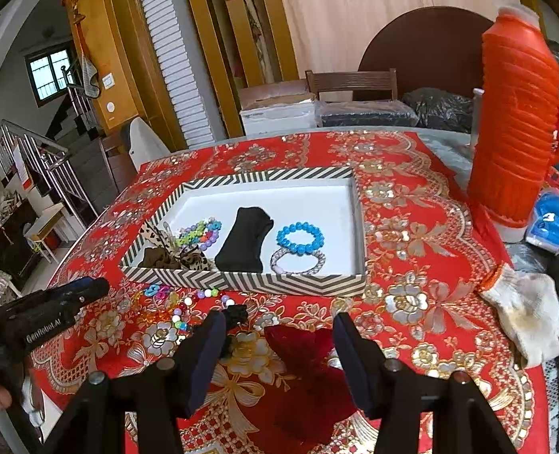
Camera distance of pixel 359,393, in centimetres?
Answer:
6.7
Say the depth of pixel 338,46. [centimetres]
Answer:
95.5
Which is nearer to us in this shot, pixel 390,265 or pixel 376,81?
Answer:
pixel 390,265
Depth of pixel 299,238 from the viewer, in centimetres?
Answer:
32.5
